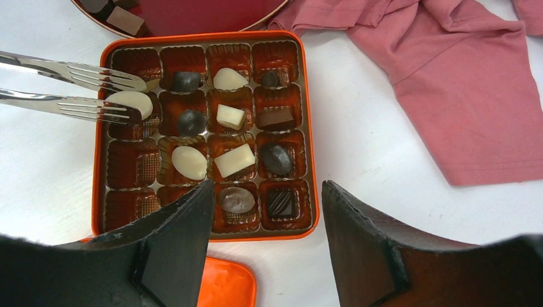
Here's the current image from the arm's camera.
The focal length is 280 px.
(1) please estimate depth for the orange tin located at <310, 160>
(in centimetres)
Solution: 23.3
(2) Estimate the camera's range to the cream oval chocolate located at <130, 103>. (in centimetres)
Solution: 22.8
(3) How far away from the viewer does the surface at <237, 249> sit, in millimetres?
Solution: 270
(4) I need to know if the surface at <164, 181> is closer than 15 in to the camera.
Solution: Yes
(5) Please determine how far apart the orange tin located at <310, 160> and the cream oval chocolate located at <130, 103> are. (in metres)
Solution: 0.157
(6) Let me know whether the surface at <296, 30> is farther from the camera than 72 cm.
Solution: No
